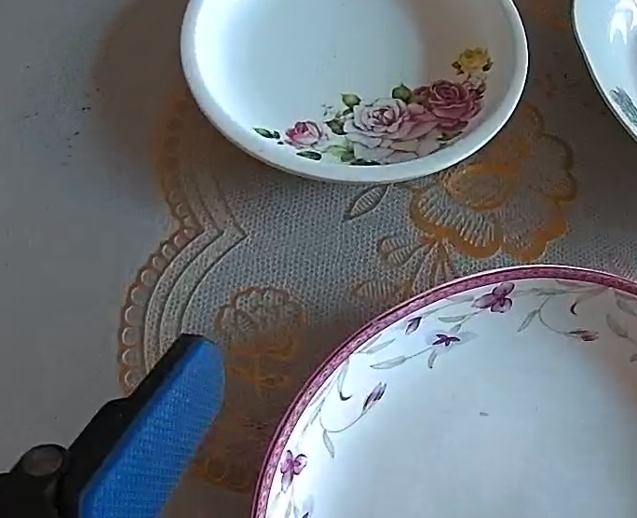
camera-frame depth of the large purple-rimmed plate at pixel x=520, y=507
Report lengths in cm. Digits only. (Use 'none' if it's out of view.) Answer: 18.6
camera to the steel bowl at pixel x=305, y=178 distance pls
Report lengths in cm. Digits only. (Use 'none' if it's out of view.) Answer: none
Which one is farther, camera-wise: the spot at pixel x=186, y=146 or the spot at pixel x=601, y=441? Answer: spot at pixel x=186, y=146
